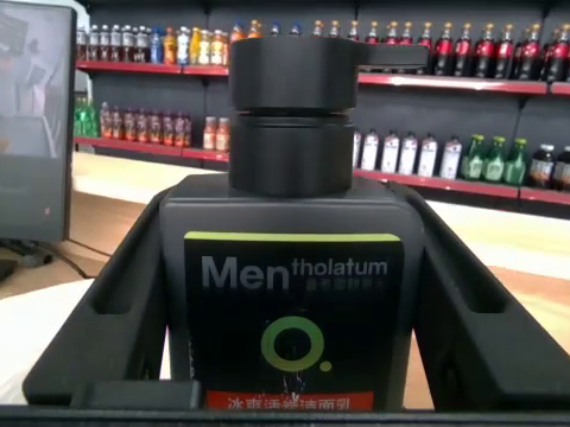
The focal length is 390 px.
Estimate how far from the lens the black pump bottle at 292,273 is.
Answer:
8.5 centimeters, roughly.
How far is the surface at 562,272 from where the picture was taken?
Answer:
Depth: 33.4 centimeters.
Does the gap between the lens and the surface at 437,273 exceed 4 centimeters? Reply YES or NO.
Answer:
YES
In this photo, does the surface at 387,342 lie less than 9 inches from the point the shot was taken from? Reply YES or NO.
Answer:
YES
